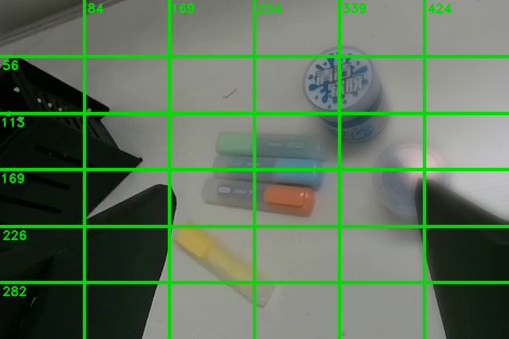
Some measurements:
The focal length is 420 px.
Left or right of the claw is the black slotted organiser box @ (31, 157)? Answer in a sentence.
To center on the black slotted organiser box @ (31, 157), the arm must translate left.
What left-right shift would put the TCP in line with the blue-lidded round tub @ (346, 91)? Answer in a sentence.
The lateral shift required before the jaws line up with the blue-lidded round tub @ (346, 91) is 3.6 cm right.
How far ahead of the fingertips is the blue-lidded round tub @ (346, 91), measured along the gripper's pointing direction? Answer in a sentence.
The forward distance from the fingertips along the approach axis to the blue-lidded round tub @ (346, 91) is 16.9 cm.
